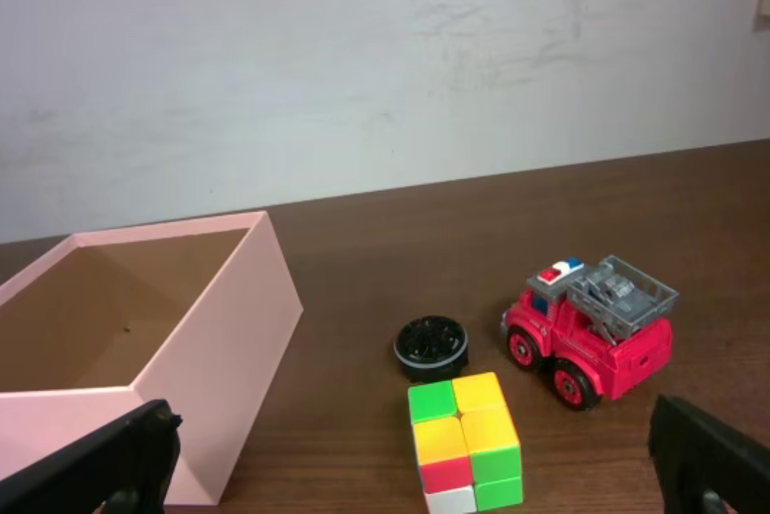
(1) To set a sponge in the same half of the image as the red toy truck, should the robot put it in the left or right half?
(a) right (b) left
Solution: (a)
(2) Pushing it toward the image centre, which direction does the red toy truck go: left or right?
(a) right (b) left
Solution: (b)
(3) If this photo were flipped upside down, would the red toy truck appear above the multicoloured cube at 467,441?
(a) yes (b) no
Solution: (b)
